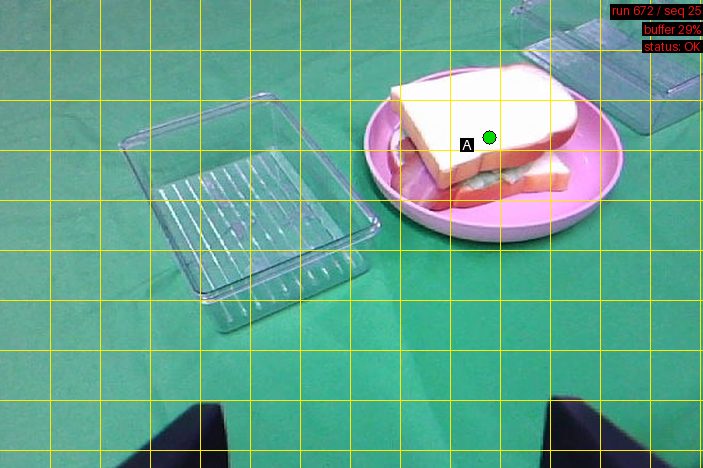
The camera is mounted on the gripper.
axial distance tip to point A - 393 millimetres
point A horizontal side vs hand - Right
